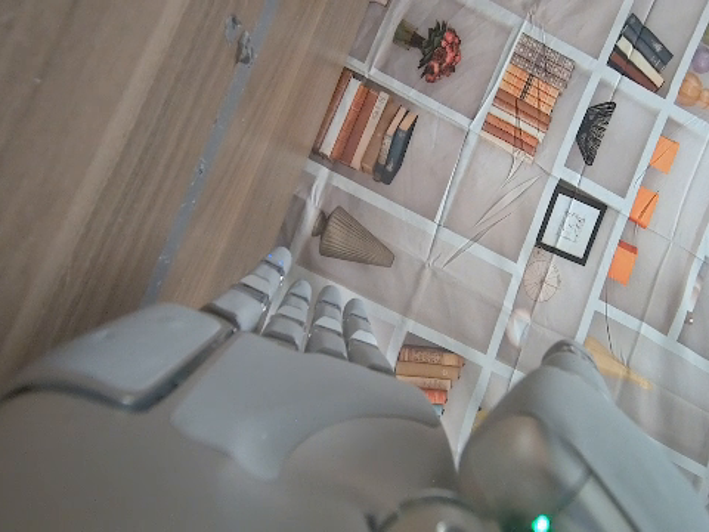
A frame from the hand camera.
Measured from the camera, point (x=214, y=127) is 0.237 m away.
Seen from the camera, point (x=554, y=158) lies at a depth of 0.543 m.
Out of point (x=575, y=319) and point (x=8, y=157), closest to the camera is point (x=8, y=157).
